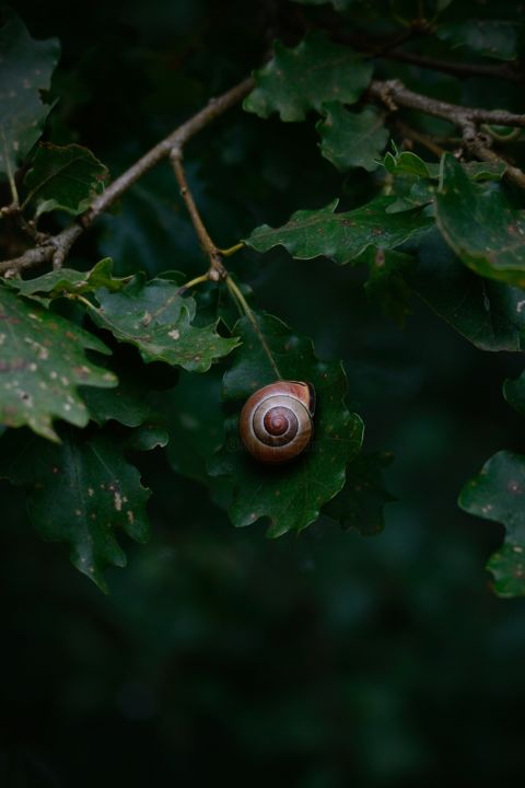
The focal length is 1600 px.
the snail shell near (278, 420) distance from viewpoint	36.4 cm
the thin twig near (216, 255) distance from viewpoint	39.8 cm
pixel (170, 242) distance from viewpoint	48.3 cm
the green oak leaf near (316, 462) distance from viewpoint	37.2 cm
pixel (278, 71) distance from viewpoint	42.9 cm
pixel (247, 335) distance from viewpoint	39.3 cm
